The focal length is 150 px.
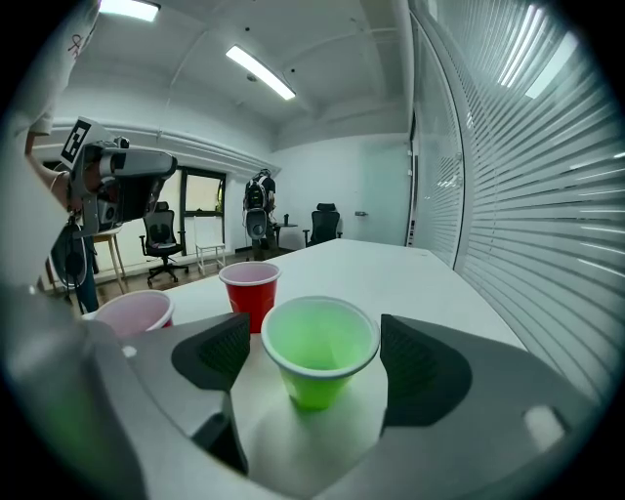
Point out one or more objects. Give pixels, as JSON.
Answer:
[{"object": "green cup", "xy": [314, 385]}]

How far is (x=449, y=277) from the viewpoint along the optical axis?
39.4 centimetres

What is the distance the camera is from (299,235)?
333.9cm

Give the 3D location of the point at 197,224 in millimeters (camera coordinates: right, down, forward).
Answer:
(-2064, -404, 2167)

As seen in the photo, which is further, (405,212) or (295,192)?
(295,192)

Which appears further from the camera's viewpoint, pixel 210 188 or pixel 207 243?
pixel 210 188

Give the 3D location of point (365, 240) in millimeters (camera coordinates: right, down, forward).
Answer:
(909, -123, 2676)

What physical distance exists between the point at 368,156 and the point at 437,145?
202.8 cm

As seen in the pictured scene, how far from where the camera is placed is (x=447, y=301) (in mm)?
268

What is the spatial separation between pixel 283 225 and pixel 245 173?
5.775 ft

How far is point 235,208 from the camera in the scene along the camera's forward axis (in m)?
3.119

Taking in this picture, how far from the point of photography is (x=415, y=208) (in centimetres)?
220.4

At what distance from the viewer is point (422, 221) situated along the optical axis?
1.122 metres

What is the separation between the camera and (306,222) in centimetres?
320.5

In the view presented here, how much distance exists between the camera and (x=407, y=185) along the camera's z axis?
2193mm

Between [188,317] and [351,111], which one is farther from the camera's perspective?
[351,111]

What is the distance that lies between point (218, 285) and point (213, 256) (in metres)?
3.094

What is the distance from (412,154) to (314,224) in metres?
2.171
